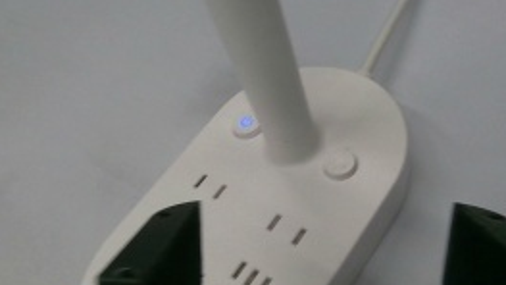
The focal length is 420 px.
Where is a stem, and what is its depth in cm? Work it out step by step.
Pixel: (260, 52)
Opposite edges: (235, 69), (291, 45)
Size in the image = sqrt((291 - 235)^2 + (69 - 45)^2) = 61 px
Physical size ≈ 2.1 cm
Distance from the camera = focal length * physical size / size in the image = 420 * 2.1 / 61 = 14.5 cm
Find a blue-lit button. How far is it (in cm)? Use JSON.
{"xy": [245, 124], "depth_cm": 20.2}
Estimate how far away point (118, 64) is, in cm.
31.0
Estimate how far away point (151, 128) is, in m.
0.265
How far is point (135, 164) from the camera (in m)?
0.253
